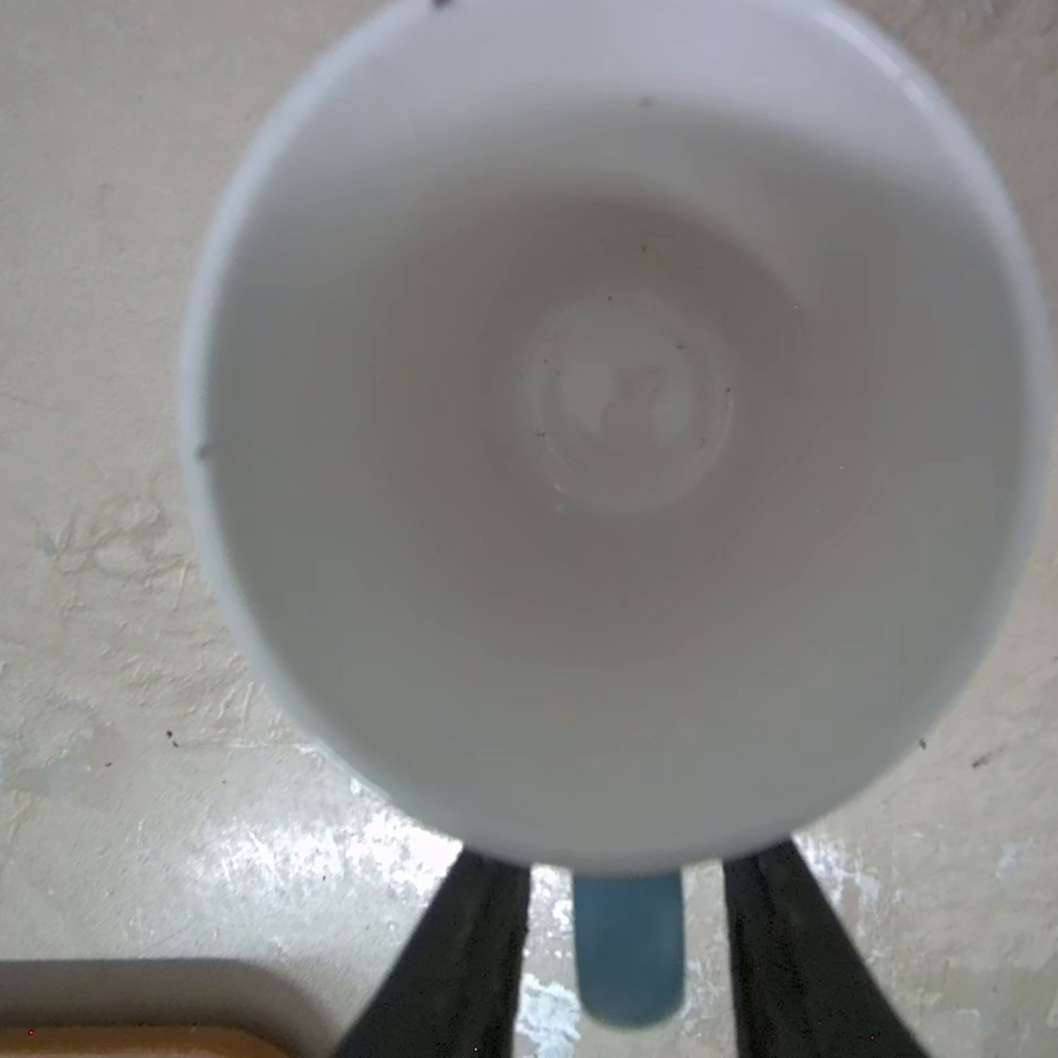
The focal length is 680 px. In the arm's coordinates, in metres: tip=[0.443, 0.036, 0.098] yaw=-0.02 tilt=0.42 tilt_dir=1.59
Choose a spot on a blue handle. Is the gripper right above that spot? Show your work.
Blue handle: at (630, 934)
Spot straight below the gripper: (621, 834)
Error right in the image ≈ 0.001 m
Error up in the image ≈ -0.002 m
Image right, in the arm's axes = (cos(yaw), sin(yaw)) = (cos(-0.02), sin(-0.02)) = (1.000, -0.020)
Image up, in the arm's axes = (-sin(yaw), cos(yaw)) = (0.020, 1.000)
Move = error right * image right + error up * image up = 0.001 * (1.000, -0.020) + (-0.002) * (0.020, 1.000) = (0.001, -0.002) m
Target = tip + move = (0.443, 0.036) + (0.001, -0.002) = (0.444, 0.034) m
Distance to move = sqrt(0.001^2 + (-0.002)^2) = 0.002 m
Lined up (within 0.02 m)? 0.002 < 0.02, so yes
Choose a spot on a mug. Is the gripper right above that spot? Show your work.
Mug: at (616, 363)
Spot straight below the gripper: (621, 834)
Error right in the image ≈ -0.002 m
Error up in the image ≈ 0.065 m
Image right, in the arm's axes = (cos(yaw), sin(yaw)) = (cos(-0.02), sin(-0.02)) = (1.000, -0.020)
Image up, in the arm's axes = (-sin(yaw), cos(yaw)) = (0.020, 1.000)
Move = error right * image right + error up * image up = -0.002 * (1.000, -0.020) + 0.065 * (0.020, 1.000) = (-0.001, 0.065) m
Target = tip + move = (0.443, 0.036) + (-0.001, 0.065) = (0.442, 0.101) m
Distance to move = sqrt((-0.001)^2 + 0.065^2) = 0.065 m
Lined up (within 0.02 m)? 0.065 >= 0.02, so no
